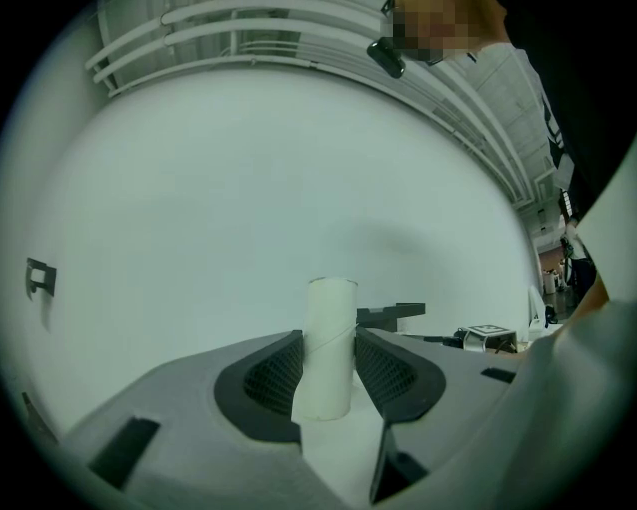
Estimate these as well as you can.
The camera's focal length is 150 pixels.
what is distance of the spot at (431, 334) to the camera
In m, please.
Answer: 0.347 meters
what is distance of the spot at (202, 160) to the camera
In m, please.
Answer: 0.309 meters
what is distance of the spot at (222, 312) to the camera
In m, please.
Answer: 0.248 meters
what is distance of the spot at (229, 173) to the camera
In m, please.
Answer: 0.318 meters
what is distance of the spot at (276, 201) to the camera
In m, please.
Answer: 0.329 meters
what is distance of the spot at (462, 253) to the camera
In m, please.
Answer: 0.475 meters
